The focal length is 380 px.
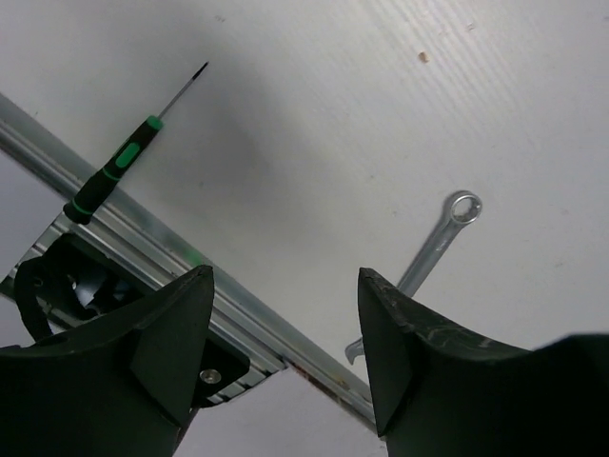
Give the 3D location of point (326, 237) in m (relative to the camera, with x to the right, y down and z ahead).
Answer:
(0.023, 0.004, 0.287)

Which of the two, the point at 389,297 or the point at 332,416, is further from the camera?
the point at 332,416

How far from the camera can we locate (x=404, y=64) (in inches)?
8.81

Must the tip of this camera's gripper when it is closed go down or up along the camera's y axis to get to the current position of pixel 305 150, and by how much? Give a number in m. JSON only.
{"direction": "up", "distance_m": 0.072}

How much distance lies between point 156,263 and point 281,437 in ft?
0.817

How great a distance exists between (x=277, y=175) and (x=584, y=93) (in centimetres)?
20.1

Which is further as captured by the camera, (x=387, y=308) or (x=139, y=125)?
(x=139, y=125)

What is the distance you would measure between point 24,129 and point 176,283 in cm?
21.5

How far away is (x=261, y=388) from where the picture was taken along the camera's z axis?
14.68 inches

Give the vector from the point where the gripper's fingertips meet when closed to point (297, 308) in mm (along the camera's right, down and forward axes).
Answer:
(5, 50, 175)

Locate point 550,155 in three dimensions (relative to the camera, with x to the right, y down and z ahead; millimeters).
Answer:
(171, -52, 250)

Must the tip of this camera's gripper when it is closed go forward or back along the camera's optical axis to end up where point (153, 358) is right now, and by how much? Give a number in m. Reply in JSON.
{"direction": "back", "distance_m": 0.059}

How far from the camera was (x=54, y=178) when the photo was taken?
0.268 meters

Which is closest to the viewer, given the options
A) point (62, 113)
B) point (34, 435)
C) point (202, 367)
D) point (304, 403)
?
point (34, 435)

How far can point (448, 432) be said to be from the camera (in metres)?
0.064

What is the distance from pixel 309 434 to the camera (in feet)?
1.354

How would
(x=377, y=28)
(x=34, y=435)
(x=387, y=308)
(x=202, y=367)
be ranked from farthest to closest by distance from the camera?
(x=202, y=367), (x=377, y=28), (x=387, y=308), (x=34, y=435)

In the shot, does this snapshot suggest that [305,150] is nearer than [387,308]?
No

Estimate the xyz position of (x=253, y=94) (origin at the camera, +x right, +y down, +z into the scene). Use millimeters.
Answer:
(-28, -86, 235)

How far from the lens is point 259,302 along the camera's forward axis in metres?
0.322

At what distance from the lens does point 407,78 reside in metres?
0.228

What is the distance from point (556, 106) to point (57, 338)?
284 mm

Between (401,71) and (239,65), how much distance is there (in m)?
0.098

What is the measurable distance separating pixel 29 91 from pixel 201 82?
0.111m

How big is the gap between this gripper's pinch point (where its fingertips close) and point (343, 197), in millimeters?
133

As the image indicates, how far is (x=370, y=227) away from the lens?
28.1cm

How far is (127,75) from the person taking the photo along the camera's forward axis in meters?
0.230
